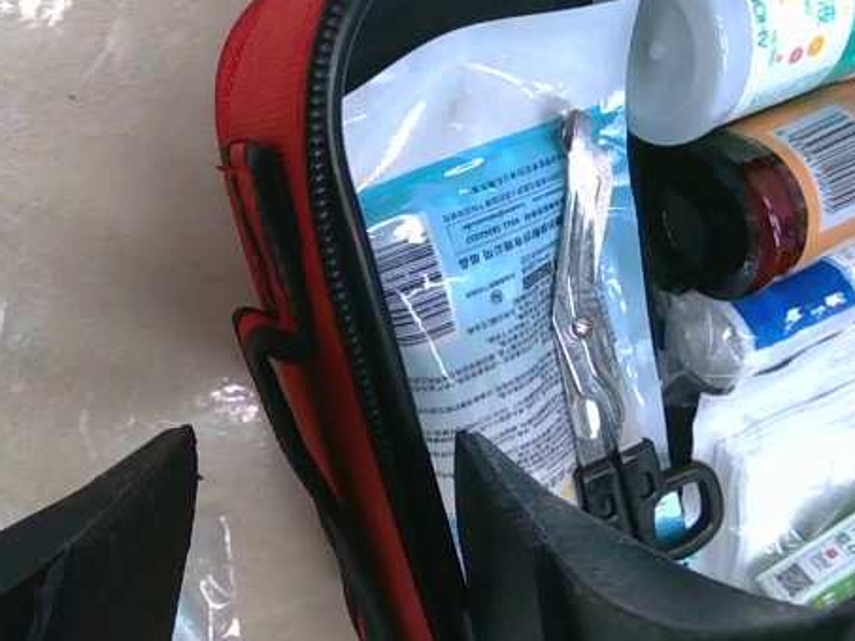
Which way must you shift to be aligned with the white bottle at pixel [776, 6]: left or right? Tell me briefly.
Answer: Right, as far as I can tell.
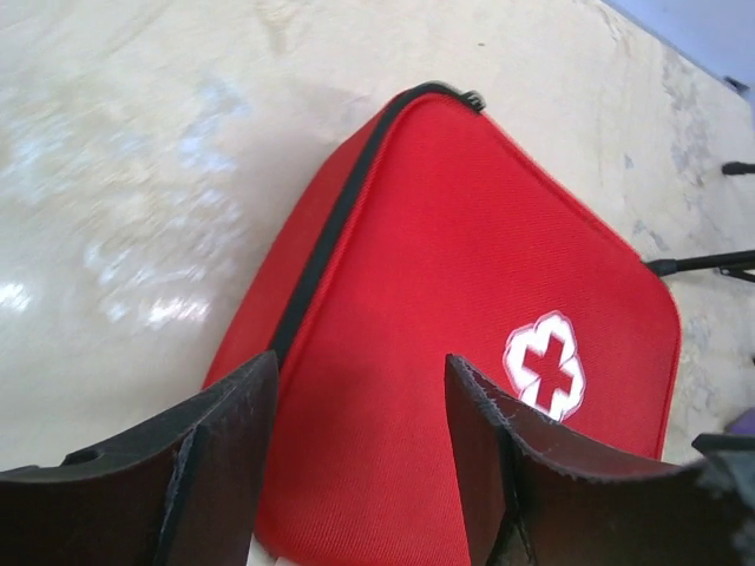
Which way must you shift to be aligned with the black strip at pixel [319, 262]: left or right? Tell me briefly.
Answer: Left, as far as I can tell.
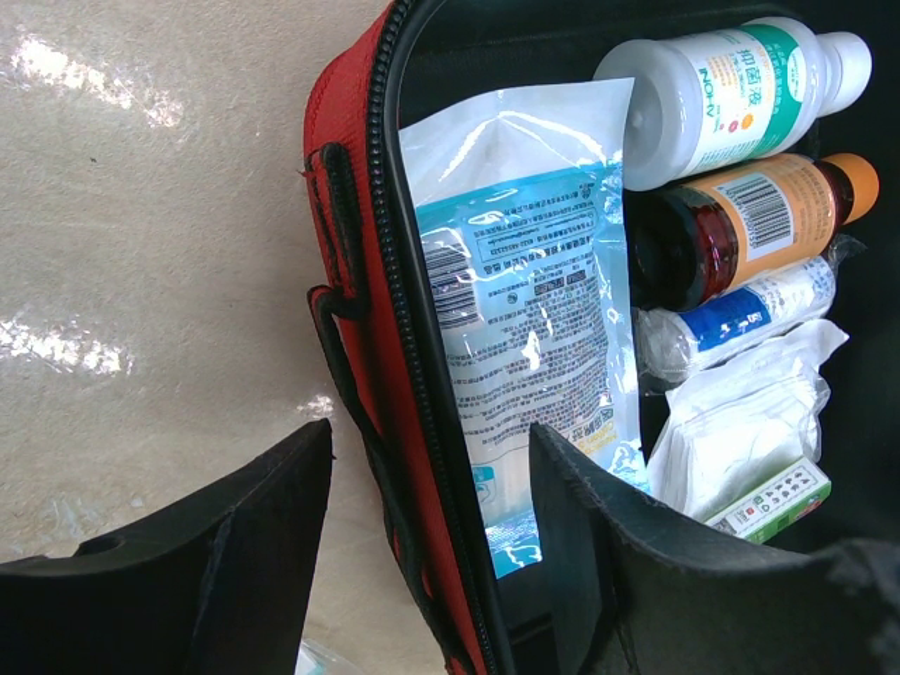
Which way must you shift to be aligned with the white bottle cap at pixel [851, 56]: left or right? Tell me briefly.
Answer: Right, as far as I can tell.
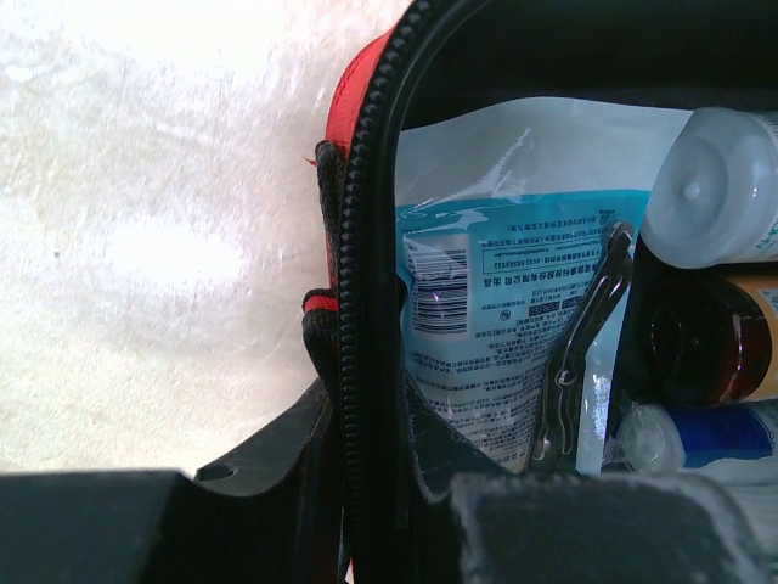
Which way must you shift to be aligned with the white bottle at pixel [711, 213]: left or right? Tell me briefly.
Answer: Right, as far as I can tell.
